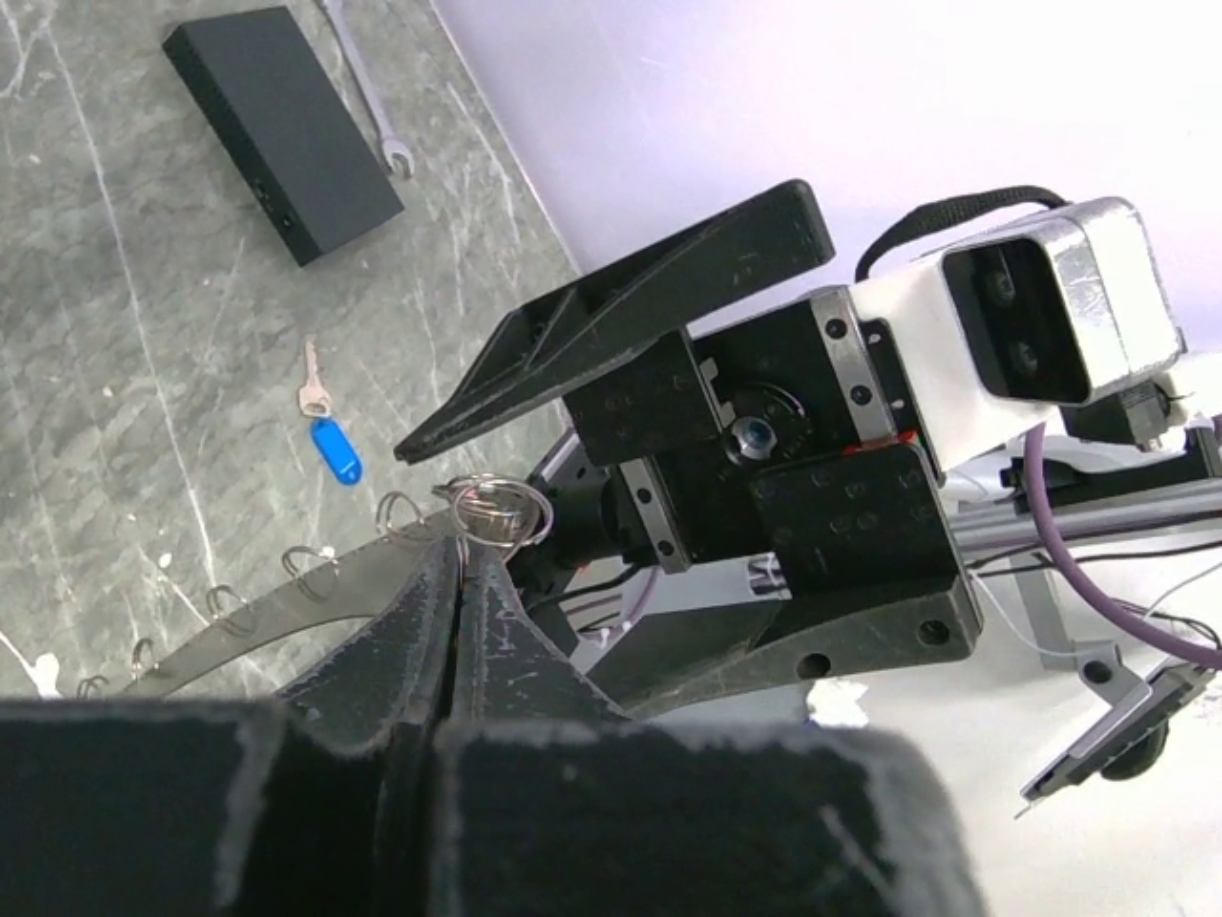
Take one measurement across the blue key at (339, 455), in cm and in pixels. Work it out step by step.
True size ≈ 4.7 cm
Opposite edges: (319, 418), (354, 482)
Size in pixels = sqrt((354 - 319)^2 + (482 - 418)^2) = 73 px
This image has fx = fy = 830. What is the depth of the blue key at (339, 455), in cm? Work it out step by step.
Depth = focal length * true size / size in pixels = 830 * 4.7 / 73 = 53.4 cm
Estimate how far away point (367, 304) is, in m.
0.60
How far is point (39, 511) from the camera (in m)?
0.40
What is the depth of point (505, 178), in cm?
76.3
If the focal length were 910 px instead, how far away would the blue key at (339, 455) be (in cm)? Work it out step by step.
Depth = focal length * true size / size in pixels = 910 * 4.7 / 73 = 58.6 cm
